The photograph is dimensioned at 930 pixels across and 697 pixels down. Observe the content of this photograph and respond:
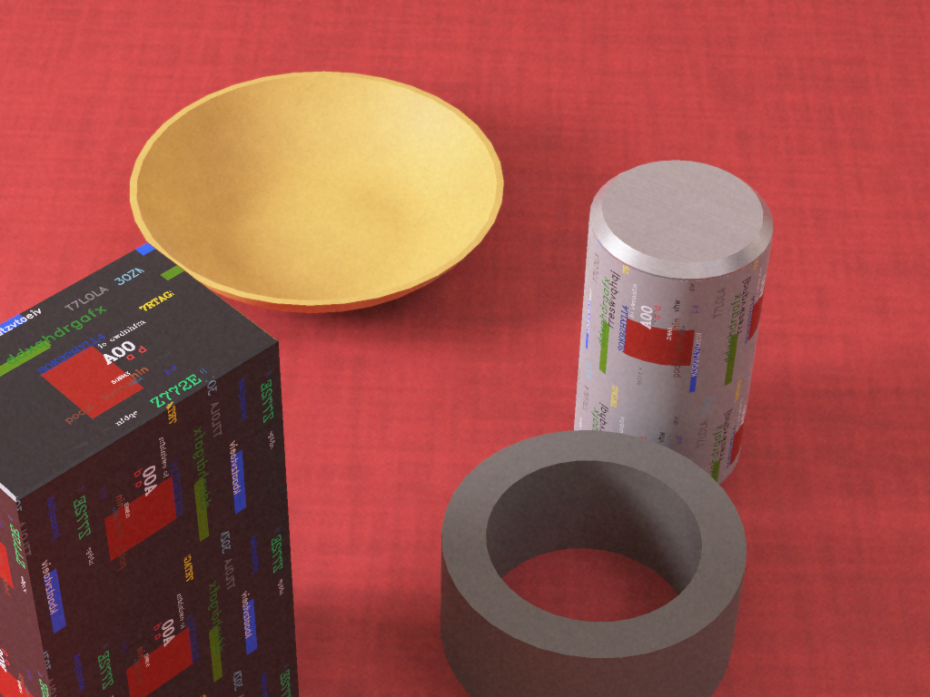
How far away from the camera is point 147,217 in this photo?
90.8cm

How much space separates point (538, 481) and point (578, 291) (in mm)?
159

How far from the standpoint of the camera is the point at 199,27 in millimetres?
1060

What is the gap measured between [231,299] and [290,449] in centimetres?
9.4

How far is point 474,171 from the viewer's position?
0.941 m

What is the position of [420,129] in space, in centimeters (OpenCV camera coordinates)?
(-2.0, -9.9, 96.8)

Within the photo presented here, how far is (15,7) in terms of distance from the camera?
1.069 meters

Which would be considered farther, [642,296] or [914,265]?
[914,265]

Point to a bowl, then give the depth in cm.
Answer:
[317, 191], 96.1 cm

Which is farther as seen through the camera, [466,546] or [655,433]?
[655,433]

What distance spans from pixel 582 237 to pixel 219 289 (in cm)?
17.3

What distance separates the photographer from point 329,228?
94.2 centimetres

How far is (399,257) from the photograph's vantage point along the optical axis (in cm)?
92.8

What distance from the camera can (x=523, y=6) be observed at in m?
1.078

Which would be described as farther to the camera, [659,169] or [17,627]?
[659,169]

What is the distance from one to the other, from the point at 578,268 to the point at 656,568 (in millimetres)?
176

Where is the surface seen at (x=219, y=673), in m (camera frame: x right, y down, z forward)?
(-0.082, 0.108, 0.712)

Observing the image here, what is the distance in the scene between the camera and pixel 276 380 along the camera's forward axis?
650 mm
